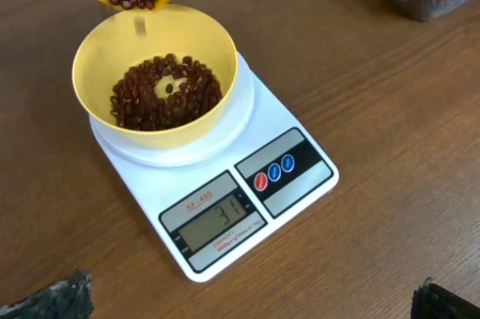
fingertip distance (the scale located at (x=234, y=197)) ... 19 cm
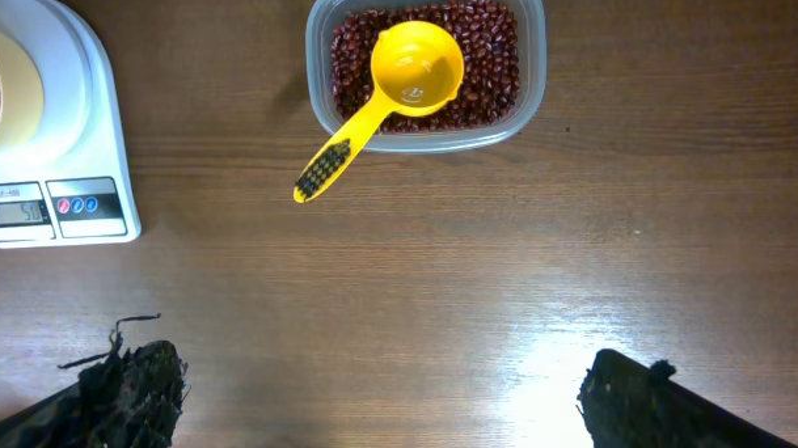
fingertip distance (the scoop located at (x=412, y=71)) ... 25 cm
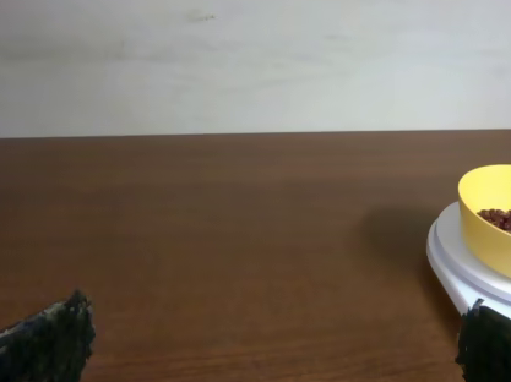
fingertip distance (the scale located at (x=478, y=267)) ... 27 cm
